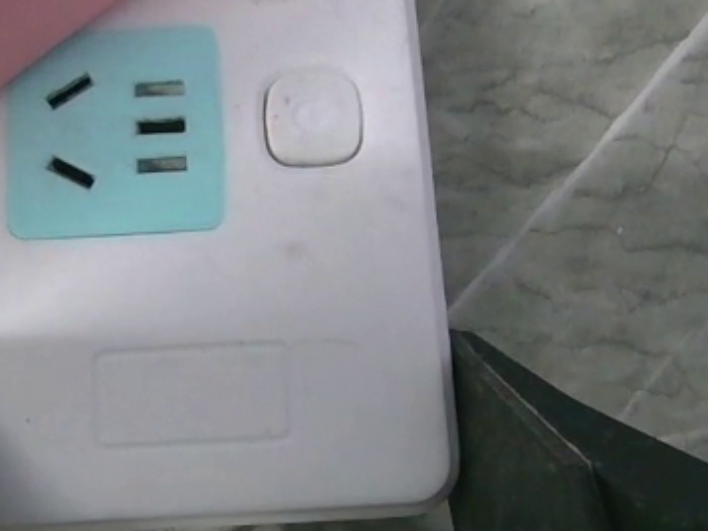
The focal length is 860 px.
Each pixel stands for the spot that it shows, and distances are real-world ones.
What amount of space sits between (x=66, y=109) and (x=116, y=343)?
3.7 centimetres

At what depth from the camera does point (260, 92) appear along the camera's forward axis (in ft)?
0.43

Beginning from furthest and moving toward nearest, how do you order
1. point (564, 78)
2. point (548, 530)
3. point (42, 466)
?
point (564, 78)
point (42, 466)
point (548, 530)

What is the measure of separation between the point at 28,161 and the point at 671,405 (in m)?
0.12

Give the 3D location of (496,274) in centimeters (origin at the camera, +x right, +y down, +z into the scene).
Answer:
(2.6, 0.2, 16.6)

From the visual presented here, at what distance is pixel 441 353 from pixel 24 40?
76mm

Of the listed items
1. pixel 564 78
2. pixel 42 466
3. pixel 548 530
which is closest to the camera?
pixel 548 530

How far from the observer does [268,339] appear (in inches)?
5.01

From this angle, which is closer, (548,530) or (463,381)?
(548,530)

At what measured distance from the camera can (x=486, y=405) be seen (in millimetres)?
121

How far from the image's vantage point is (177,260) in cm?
12.6

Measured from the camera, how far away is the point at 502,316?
165 millimetres

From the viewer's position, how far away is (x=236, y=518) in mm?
126

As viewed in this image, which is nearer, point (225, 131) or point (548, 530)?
point (548, 530)

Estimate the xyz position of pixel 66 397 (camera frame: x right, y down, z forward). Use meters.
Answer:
(-0.042, 0.019, 0.123)

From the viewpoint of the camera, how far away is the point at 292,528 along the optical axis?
6.59 inches

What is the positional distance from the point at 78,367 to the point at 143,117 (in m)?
0.04

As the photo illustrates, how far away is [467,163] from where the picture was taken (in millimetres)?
170

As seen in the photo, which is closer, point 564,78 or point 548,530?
point 548,530

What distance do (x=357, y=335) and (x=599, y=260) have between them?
0.188ft

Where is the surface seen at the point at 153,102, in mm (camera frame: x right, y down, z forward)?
(-31, -25, 129)

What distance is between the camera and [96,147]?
127 mm

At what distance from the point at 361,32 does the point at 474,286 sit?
0.183 feet
